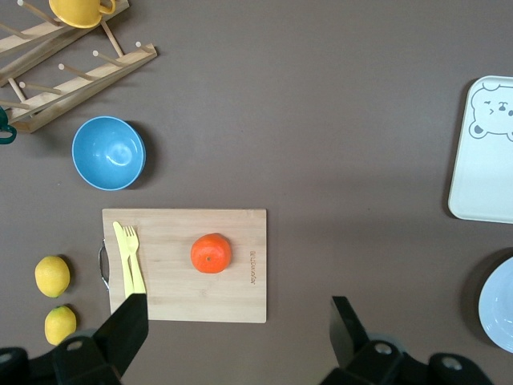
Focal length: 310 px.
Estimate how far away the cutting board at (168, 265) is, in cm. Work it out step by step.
True size ~ 32.2 cm
Edge pixels: (109, 265), (265, 265)
Size in pixels = 265 - 109 = 156 px
Depth = focal length * true size / size in pixels = 310 * 32.2 / 156 = 64.0 cm
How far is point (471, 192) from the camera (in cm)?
58.8
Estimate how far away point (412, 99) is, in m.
0.575
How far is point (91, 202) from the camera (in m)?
0.629
